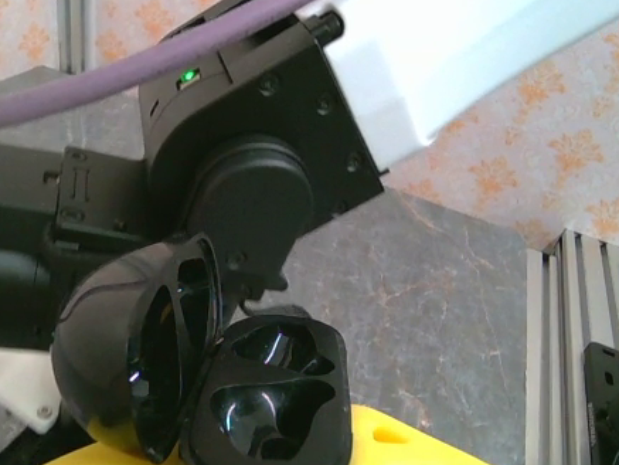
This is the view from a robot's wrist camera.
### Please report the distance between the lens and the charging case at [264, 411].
About 0.075 m.

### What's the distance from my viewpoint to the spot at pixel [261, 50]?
About 0.152 m.

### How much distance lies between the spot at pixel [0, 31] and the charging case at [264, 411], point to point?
About 0.784 m.

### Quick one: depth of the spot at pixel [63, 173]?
About 0.178 m.

